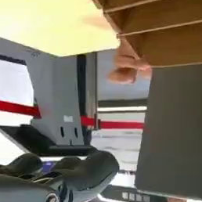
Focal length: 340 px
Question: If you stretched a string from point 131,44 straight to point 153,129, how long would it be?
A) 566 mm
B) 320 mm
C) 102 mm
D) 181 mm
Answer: C

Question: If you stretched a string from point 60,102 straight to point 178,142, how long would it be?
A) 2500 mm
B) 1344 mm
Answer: B

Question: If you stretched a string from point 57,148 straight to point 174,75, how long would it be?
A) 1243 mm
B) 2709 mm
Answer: A

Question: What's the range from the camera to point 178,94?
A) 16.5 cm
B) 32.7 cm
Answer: B

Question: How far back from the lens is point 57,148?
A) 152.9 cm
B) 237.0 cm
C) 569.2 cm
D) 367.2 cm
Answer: A

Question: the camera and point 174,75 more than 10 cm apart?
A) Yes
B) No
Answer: A

